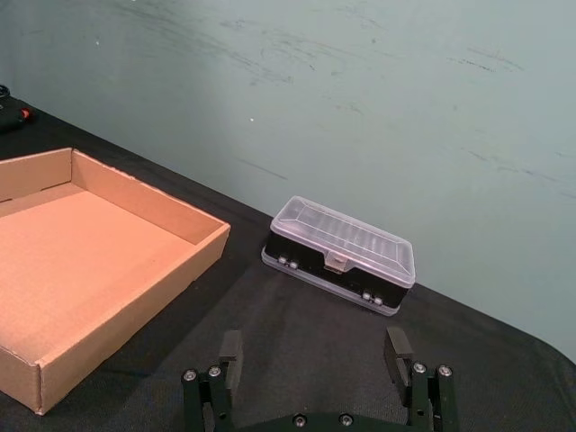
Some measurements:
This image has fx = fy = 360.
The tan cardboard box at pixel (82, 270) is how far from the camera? 29cm
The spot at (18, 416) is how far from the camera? 19cm
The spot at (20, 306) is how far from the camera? 24cm
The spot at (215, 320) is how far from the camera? 29cm
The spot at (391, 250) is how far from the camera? 39cm
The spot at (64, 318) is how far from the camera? 24cm
